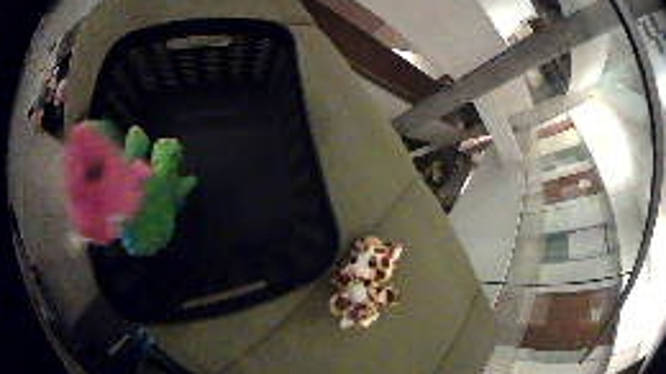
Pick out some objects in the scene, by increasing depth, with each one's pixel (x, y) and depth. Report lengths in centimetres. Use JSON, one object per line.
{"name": "black plastic basket", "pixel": [257, 224], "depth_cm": 29.5}
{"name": "spotted giraffe plush toy", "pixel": [365, 290], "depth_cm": 31.1}

